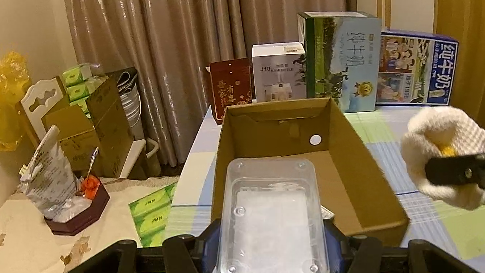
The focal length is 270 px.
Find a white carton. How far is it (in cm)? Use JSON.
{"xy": [277, 74], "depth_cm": 66.9}
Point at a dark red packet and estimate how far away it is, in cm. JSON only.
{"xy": [230, 89], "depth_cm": 69.1}
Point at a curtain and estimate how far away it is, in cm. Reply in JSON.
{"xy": [194, 2], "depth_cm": 133.4}
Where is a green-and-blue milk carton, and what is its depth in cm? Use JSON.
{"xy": [340, 60], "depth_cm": 65.4}
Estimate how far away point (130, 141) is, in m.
1.352
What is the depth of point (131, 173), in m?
1.188
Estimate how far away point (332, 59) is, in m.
0.652
